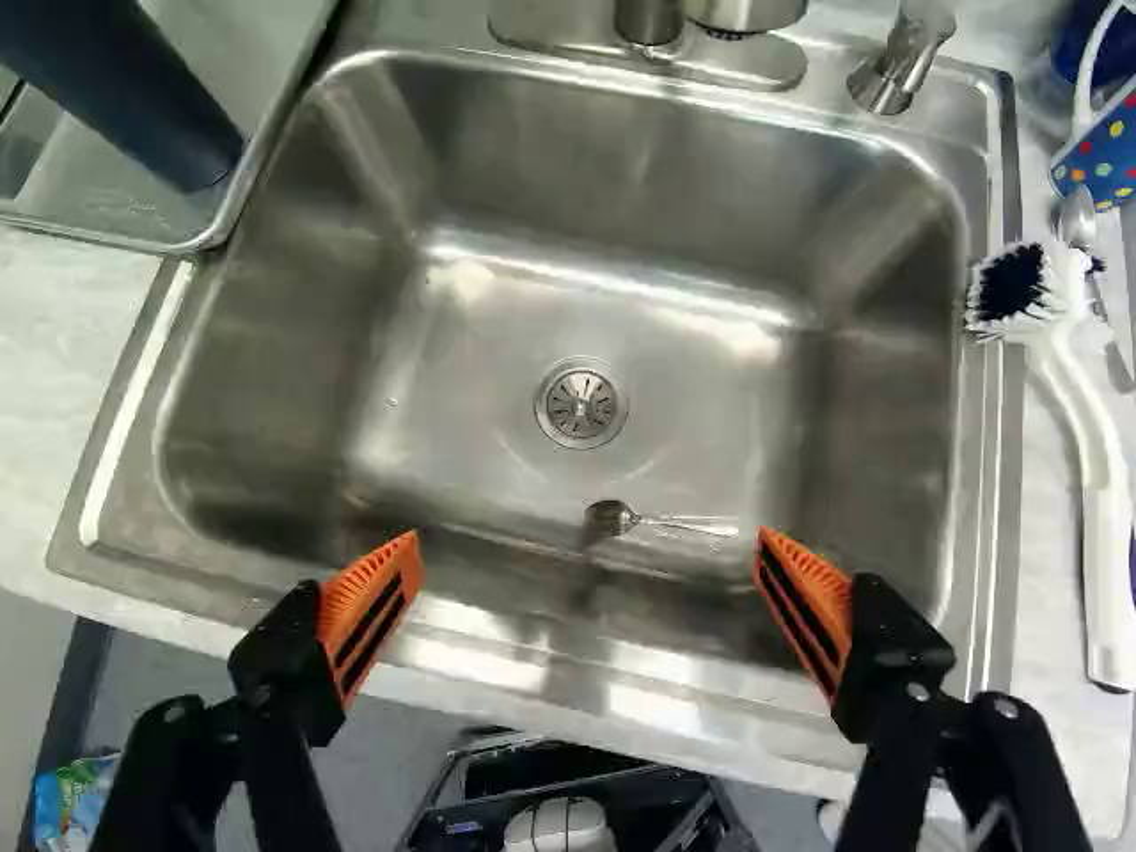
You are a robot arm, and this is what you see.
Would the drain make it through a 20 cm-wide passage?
yes
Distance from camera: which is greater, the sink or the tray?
the sink
